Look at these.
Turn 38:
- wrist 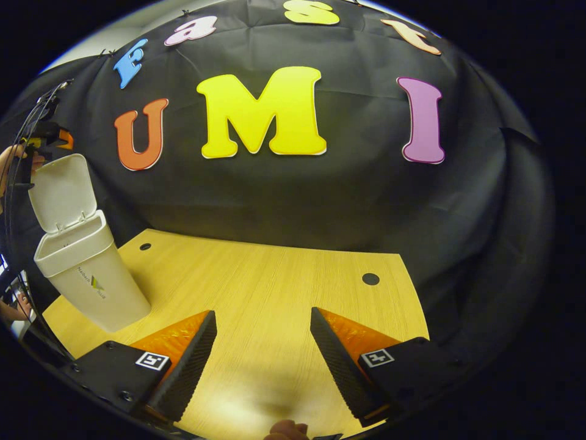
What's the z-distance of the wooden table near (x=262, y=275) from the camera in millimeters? 564 millimetres
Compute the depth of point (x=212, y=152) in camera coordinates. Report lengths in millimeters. 518 millimetres
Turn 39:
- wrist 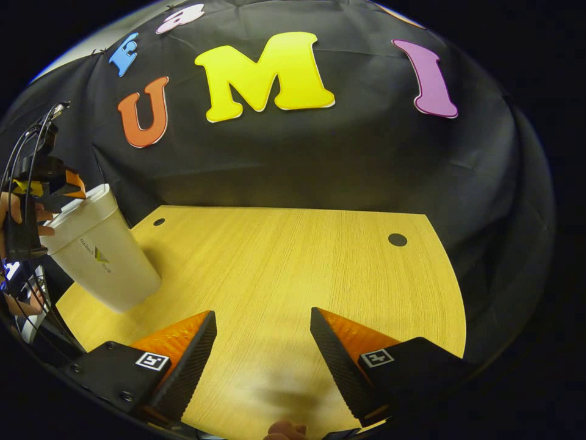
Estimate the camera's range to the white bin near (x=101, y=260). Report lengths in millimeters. 239 millimetres
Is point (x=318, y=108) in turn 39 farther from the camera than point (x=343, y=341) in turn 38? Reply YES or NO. YES
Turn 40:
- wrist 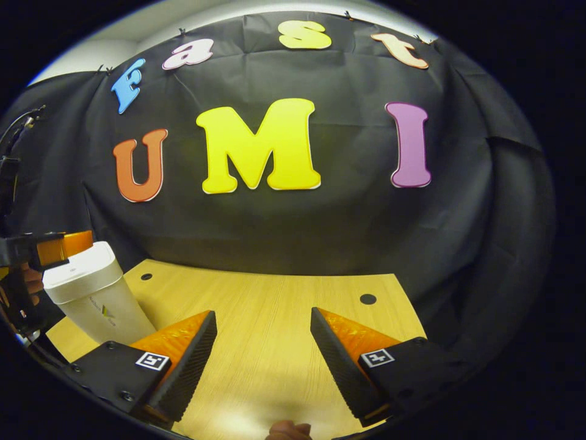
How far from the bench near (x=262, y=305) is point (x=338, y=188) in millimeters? 456 millimetres
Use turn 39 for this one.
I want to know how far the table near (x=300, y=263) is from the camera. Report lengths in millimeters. 456 millimetres
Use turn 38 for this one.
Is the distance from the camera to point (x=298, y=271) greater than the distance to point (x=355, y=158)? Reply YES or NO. YES
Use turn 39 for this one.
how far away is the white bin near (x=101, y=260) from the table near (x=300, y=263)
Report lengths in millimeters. 451 millimetres
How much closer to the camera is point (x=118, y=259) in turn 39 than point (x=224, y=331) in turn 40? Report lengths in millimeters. 149 millimetres
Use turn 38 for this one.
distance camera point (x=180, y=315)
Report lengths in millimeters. 381 millimetres
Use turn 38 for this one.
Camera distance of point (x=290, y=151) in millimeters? 495 millimetres
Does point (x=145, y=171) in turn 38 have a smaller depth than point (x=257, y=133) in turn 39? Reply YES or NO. NO
